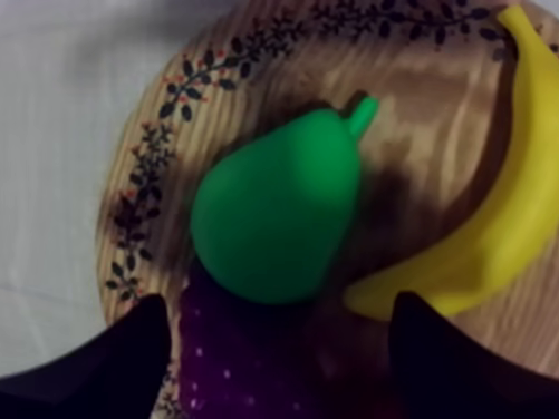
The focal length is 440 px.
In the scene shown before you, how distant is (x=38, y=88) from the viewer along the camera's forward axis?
21.5 cm

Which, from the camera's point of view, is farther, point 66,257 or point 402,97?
point 66,257

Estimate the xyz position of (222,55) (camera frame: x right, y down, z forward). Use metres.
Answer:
(-0.026, -0.069, 0.185)

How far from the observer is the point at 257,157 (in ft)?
0.527

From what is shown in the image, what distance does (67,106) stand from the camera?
0.701 ft

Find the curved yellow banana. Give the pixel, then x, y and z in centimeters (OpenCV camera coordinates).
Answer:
(518,212), at (9.2, 0.1, 15.0)

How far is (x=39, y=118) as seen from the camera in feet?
0.716

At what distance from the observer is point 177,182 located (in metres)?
0.202

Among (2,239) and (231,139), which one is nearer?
(231,139)

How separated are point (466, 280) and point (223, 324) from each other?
0.101 metres

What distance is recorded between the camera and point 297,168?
0.157 metres

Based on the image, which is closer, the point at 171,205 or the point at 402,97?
the point at 402,97

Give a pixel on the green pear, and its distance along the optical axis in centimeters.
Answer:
(272, 217), 15.6 centimeters

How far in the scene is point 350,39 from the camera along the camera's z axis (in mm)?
175

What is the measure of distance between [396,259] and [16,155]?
223mm

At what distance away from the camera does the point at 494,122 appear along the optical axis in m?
0.175

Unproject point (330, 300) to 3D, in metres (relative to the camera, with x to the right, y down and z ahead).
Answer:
(0.025, 0.044, 0.208)

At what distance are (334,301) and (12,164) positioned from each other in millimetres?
204

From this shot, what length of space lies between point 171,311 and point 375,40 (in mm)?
163
